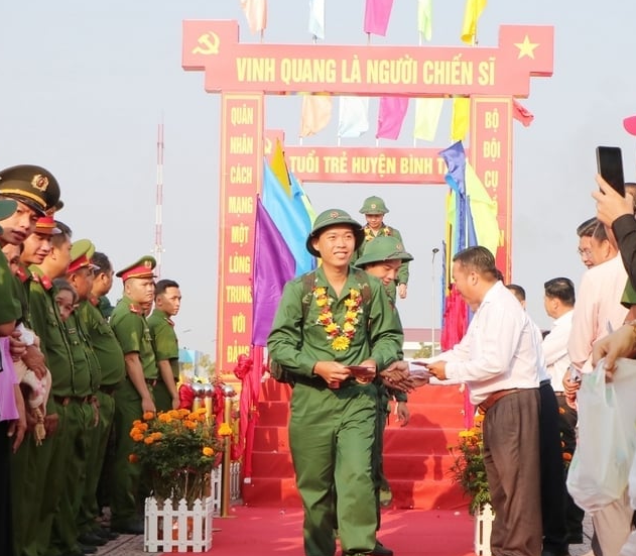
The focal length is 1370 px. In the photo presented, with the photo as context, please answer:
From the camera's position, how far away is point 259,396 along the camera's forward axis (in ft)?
43.1

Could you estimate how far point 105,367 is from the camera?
29.8ft

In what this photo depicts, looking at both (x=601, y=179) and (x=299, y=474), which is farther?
(x=299, y=474)

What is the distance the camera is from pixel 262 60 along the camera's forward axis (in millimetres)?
18114

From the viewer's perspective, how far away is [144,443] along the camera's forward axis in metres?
8.75

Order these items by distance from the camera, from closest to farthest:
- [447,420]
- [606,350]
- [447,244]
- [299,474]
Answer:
[606,350] < [299,474] < [447,420] < [447,244]

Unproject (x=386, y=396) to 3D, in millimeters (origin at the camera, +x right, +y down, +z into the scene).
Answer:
(448, 770, 8940)

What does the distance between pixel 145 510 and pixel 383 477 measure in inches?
118

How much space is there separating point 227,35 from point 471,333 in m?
11.4

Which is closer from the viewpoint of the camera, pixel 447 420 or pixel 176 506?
pixel 176 506

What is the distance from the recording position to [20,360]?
6089mm

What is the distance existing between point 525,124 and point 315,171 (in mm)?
4027

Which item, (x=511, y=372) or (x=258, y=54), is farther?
(x=258, y=54)

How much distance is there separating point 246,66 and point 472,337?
11301 millimetres

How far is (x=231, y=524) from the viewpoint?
10.3 metres

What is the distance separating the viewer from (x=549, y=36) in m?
18.0

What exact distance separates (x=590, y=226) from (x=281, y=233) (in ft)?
20.5

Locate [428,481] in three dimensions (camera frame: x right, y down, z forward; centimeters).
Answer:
(96, 177, 1189)

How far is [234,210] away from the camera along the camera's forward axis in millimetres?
18477

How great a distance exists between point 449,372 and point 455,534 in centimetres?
280

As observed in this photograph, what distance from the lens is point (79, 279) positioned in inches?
335

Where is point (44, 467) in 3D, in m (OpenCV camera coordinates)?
(-1.37, 0.95, 6.89)

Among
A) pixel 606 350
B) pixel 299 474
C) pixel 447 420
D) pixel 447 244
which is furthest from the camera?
pixel 447 244
